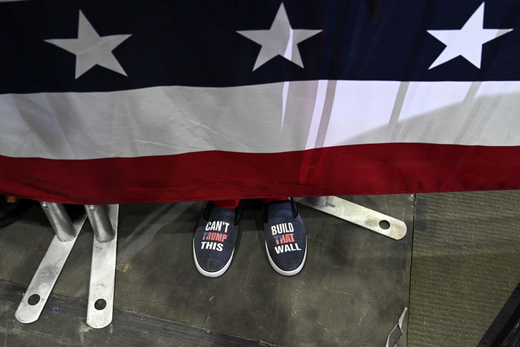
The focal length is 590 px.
Question: Need to know if the metal pipe at (59,220) is further from the camera than the surface at (358,57). (Y/N)
Answer: Y

Question: Looking at this photo, what's the depth of the navy blue slip-on sneaker at (285,237)?
Answer: 1.5 m

Question: I'd like to know the distance between the metal barricade leg at (102,263) and the navy blue slip-on sneaker at (285,237).
Answer: 0.5 m

Question: please estimate depth for the surface at (192,43)
Answer: 1.0 m

Question: In terms of distance to the camera, which is greater: the metal barricade leg at (102,263) or the surface at (267,169)?
Answer: the metal barricade leg at (102,263)

